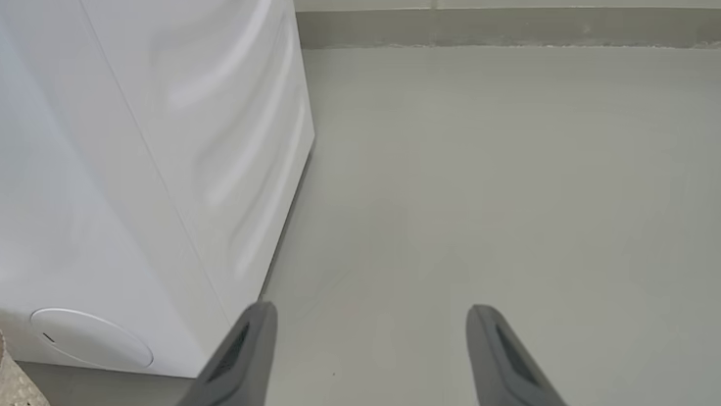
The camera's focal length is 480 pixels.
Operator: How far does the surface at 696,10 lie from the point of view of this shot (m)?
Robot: 0.797 m
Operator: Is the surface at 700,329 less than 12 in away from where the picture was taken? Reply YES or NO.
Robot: NO
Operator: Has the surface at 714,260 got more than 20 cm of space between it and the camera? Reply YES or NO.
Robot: YES
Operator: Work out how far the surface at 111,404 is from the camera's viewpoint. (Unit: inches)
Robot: 17.1 in
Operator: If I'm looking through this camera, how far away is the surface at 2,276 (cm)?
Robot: 35.0 cm
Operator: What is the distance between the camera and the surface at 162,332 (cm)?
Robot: 37.9 cm
